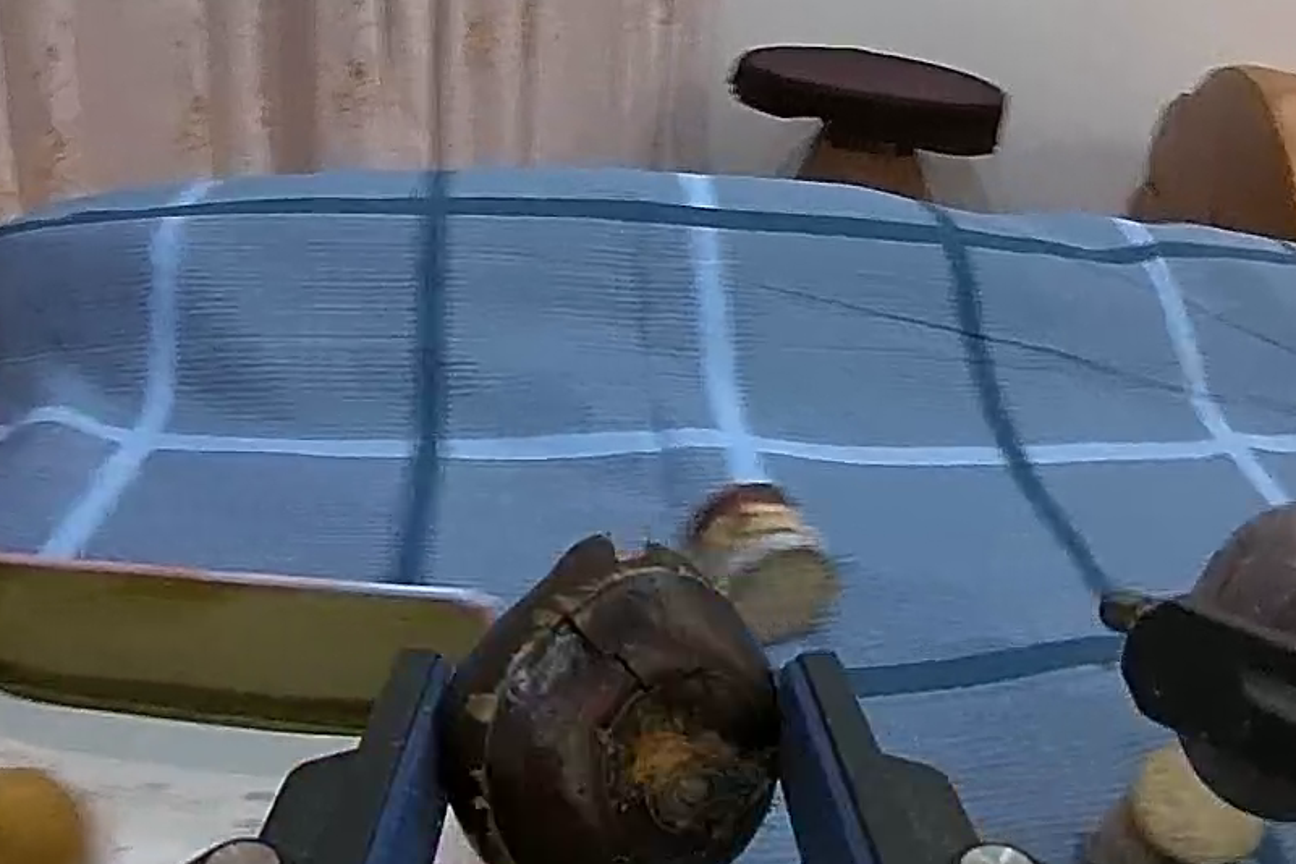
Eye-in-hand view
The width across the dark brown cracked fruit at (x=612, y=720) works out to 0.04m.
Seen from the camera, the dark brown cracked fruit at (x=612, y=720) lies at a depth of 0.10m.
